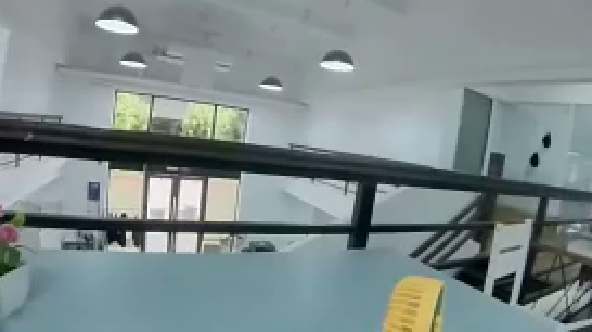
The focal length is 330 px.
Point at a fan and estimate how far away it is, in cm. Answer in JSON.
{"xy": [410, 311], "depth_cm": 24.6}
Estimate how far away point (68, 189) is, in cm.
596.3
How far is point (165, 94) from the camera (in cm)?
610.1
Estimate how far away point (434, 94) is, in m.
4.942
